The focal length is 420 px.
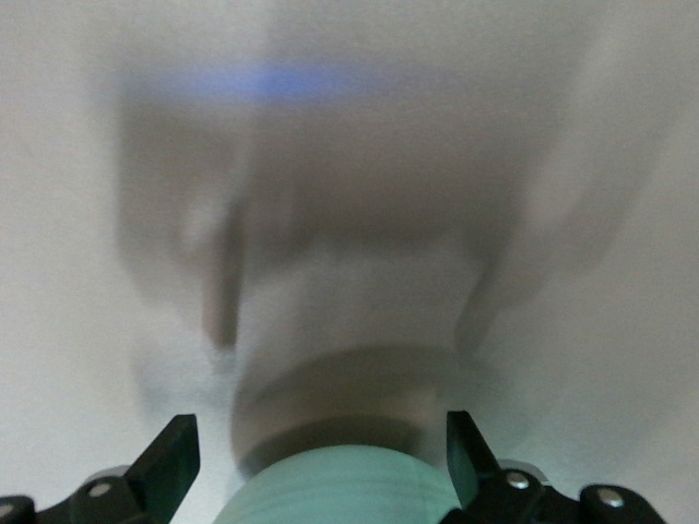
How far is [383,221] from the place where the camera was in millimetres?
132

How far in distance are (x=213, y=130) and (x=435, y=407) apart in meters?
0.138

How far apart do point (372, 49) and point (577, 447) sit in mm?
198

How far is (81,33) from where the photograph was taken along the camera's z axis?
10.1 centimetres

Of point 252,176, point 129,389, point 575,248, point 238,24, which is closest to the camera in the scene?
point 238,24

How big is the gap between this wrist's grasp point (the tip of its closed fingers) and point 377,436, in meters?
0.036

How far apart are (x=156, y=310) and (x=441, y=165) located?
4.19 inches

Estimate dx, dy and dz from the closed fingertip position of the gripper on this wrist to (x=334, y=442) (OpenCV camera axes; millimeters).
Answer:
(3, 20, 23)

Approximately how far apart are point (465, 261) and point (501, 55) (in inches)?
2.48

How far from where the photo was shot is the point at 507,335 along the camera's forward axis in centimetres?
16.1

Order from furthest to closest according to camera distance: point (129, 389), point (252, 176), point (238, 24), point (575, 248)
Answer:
point (129, 389), point (575, 248), point (252, 176), point (238, 24)

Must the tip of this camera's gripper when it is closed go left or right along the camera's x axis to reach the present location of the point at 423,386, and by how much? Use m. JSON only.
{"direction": "right", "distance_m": 0.040}

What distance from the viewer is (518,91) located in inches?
4.50

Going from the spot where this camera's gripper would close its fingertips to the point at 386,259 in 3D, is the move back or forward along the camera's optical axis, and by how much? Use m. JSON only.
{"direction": "back", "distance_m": 0.024}

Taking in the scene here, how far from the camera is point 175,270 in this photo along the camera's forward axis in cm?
13.8

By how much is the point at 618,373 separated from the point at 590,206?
0.276 ft

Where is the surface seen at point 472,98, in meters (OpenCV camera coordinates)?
(0.033, -0.045, 0.115)

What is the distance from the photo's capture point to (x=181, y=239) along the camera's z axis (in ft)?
0.432

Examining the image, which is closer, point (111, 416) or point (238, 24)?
point (238, 24)

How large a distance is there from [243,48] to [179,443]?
0.118m

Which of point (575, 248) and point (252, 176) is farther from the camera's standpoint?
point (575, 248)

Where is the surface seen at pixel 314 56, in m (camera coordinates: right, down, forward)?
(-0.010, -0.053, 0.107)

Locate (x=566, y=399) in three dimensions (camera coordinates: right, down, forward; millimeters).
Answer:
(93, 59, 182)

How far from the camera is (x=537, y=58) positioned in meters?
0.110

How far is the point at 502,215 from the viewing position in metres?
0.134

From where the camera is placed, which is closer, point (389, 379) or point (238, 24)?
point (238, 24)

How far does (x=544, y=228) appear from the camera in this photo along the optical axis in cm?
13.8
